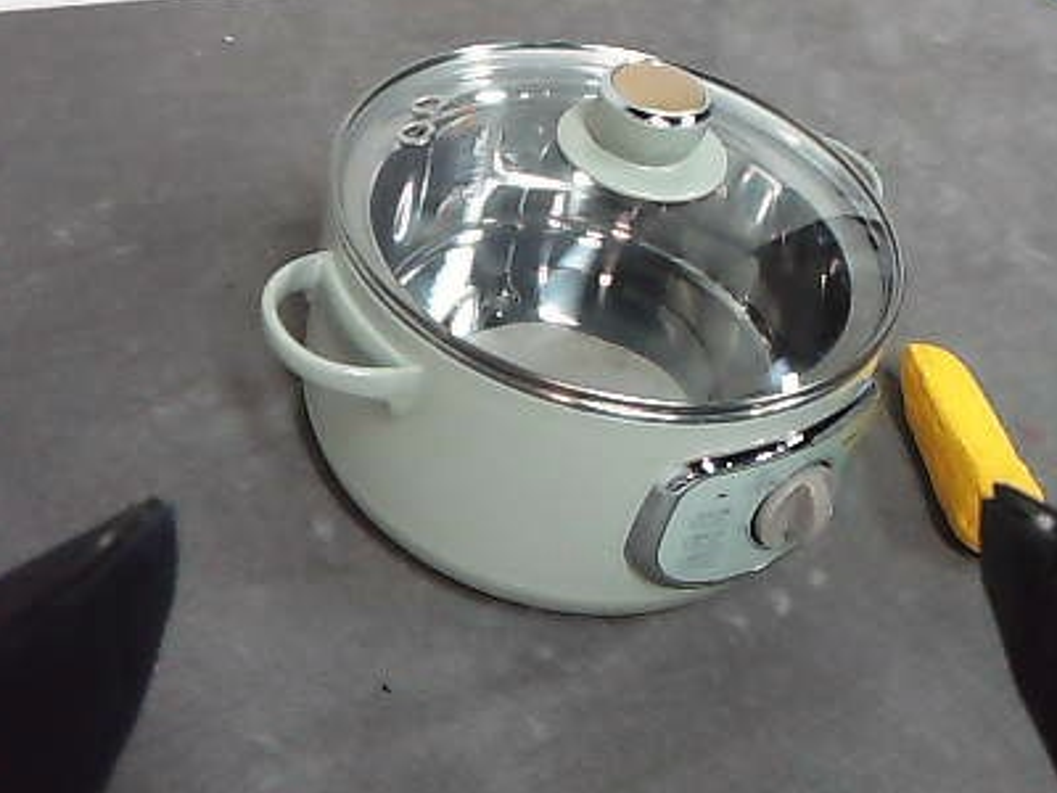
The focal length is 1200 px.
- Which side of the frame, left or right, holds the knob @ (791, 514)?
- Right
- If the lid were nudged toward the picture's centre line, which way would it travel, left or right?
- Left
